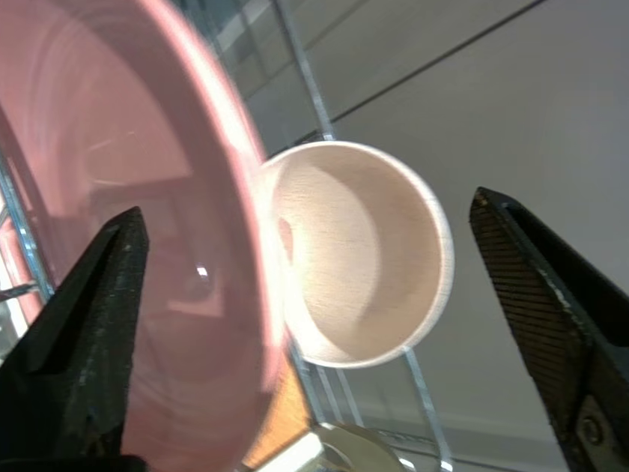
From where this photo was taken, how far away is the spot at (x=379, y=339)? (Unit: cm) 26.4
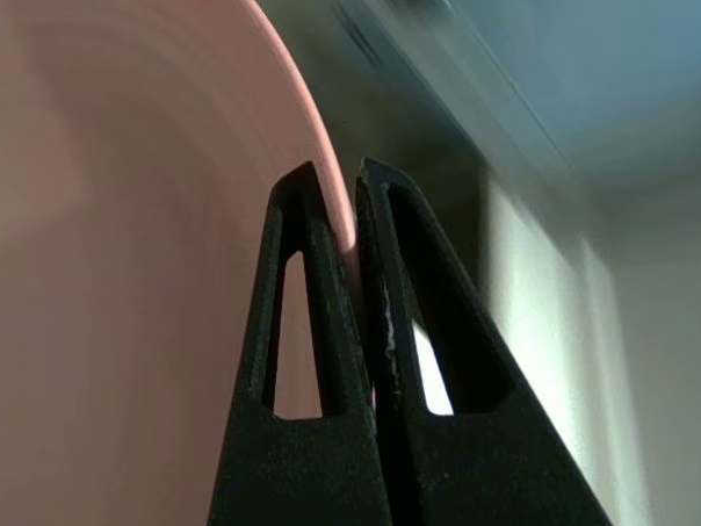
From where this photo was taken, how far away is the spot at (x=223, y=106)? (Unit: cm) 14.1
